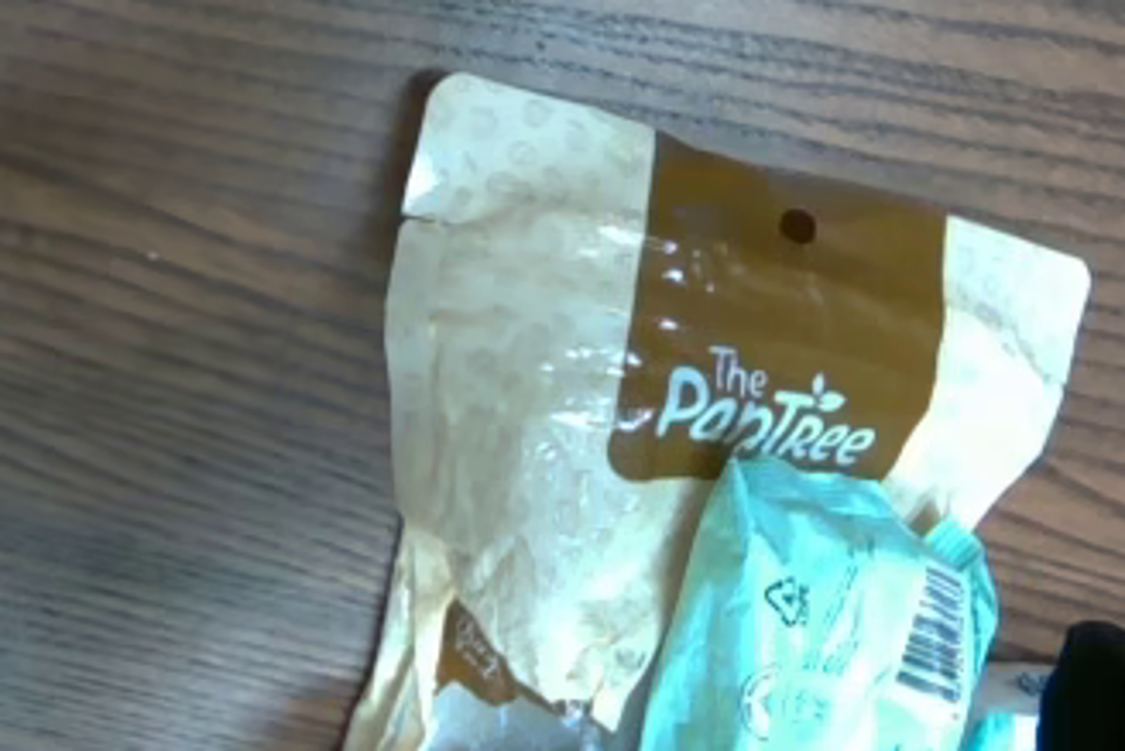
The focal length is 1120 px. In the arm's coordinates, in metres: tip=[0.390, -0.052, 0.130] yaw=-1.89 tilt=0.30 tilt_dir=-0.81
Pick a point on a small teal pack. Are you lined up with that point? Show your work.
Small teal pack: at (831, 632)
Going straight down, the gripper lands at: (405, 352)
Gap right in the image ≈ 0.074 m
Gap up in the image ≈ -0.049 m
Image right, in the arm's axes = (cos(yaw), sin(yaw)) = (cos(-1.89), sin(-1.89)) = (-0.314, -0.949)
Image up, in the arm's axes = (-sin(yaw), cos(yaw)) = (0.949, -0.314)
Move = gap right * image right + gap up * image up = 0.074 * (-0.314, -0.949) + (-0.049) * (0.949, -0.314) = (-0.070, -0.055) m
Target = tip + move = (0.390, -0.052) + (-0.070, -0.055) = (0.320, -0.107) m
Length of the move = sqrt((-0.070)^2 + (-0.055)^2) = 0.089 m
Lined up (within 0.02 m)? 0.089 >= 0.02, so no
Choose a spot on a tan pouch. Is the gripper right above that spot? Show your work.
Tan pouch: at (673, 306)
Going straight down, the gripper lands at: (405, 352)
Gap right in the image ≈ 0.048 m
Gap up in the image ≈ 0.008 m
Image right, in the arm's axes = (cos(yaw), sin(yaw)) = (cos(-1.89), sin(-1.89)) = (-0.314, -0.949)
Image up, in the arm's axes = (-sin(yaw), cos(yaw)) = (0.949, -0.314)
Move = gap right * image right + gap up * image up = 0.048 * (-0.314, -0.949) + 0.008 * (0.949, -0.314) = (-0.007, -0.048) m
Target = tip + move = (0.390, -0.052) + (-0.007, -0.048) = (0.383, -0.100) m
Length of the move = sqrt((-0.007)^2 + (-0.048)^2) = 0.049 m
Lined up (within 0.02 m)? 0.049 >= 0.02, so no
